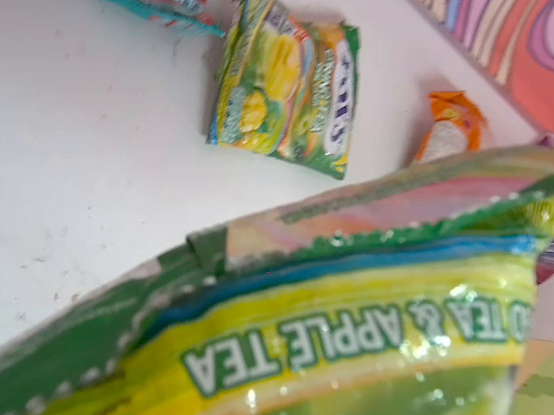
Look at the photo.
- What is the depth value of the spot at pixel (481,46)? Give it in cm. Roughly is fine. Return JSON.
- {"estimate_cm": 60}
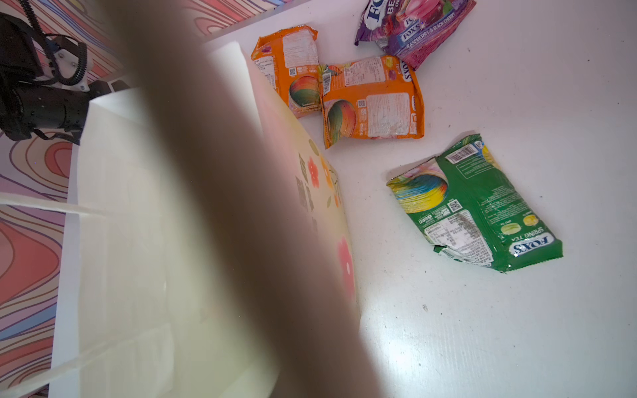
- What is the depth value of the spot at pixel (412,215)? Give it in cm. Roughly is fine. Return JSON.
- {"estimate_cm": 30}
